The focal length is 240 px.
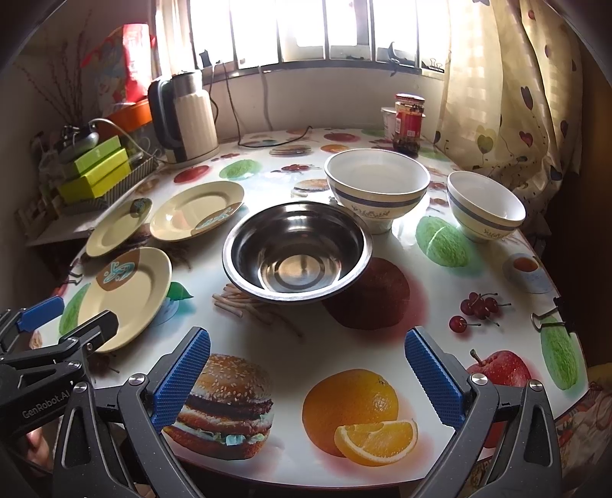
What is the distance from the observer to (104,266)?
254mm

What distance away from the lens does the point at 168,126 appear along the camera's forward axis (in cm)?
39.8

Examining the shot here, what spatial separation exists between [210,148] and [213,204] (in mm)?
287

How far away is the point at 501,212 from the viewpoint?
220mm

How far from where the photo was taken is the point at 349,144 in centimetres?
50.0

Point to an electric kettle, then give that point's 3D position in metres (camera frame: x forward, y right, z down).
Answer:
(187, 115), at (0.410, -0.267, -0.328)

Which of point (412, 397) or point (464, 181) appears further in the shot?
point (464, 181)

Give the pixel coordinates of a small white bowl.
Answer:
(486, 205)

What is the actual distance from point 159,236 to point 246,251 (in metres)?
0.141

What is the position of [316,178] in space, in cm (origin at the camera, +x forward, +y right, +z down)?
(36.6, 1.7, -13.3)

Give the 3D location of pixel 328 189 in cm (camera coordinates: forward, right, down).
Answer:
(33.6, 3.3, -10.5)

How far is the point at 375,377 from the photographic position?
146mm

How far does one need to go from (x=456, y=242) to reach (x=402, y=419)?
0.208 metres

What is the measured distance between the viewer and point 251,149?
51.7cm

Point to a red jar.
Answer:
(409, 123)

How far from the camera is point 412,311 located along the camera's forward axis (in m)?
0.182

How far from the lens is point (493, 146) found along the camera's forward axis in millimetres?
394

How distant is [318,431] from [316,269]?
0.143 meters

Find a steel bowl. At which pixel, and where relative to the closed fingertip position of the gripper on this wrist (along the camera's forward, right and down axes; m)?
(297,251), offset (0.109, -0.009, -0.046)

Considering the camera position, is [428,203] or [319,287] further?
[428,203]

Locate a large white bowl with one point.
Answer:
[377, 188]
